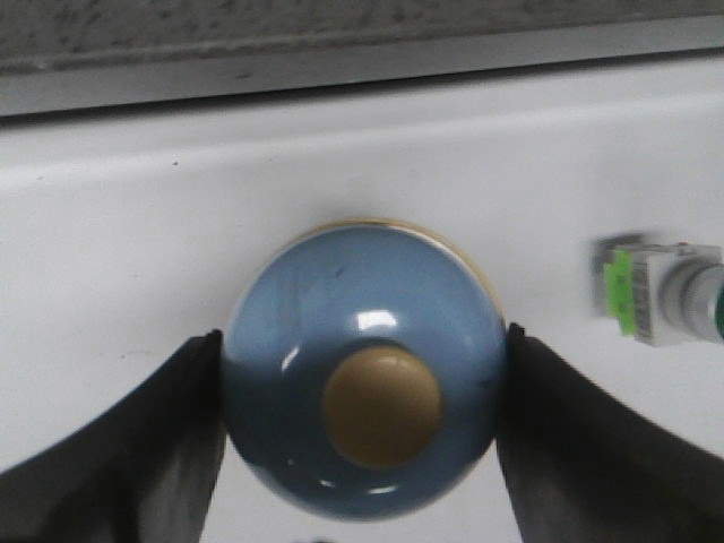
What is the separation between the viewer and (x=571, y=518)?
86mm

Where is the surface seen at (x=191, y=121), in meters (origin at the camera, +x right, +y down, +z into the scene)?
(-0.069, -0.051, 0.226)

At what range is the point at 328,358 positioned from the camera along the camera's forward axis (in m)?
0.096

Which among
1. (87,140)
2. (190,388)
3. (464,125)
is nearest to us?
(190,388)

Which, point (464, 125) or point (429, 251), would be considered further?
point (464, 125)

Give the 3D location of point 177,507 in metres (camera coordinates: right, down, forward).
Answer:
(-0.030, 0.043, 0.091)

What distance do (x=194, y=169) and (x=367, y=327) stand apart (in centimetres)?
15.4

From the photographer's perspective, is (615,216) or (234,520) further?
(615,216)

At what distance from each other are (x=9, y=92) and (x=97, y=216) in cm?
8.6

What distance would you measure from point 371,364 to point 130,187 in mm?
166

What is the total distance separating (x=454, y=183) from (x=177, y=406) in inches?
7.07

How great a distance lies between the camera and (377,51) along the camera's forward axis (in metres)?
0.148

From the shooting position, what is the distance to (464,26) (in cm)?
14.4

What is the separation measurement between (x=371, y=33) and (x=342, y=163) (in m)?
0.100

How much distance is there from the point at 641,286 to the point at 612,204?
56 millimetres

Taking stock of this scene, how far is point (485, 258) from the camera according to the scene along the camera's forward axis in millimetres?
249

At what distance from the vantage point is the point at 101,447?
0.074 meters

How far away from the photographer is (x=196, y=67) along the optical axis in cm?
14.2

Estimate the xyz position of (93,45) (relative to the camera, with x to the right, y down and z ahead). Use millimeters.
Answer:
(-62, -46, 129)

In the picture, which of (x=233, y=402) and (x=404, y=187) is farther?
(x=404, y=187)

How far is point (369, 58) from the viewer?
153 mm

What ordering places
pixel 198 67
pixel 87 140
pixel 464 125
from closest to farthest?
pixel 198 67 < pixel 87 140 < pixel 464 125

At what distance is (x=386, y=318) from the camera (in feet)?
0.320
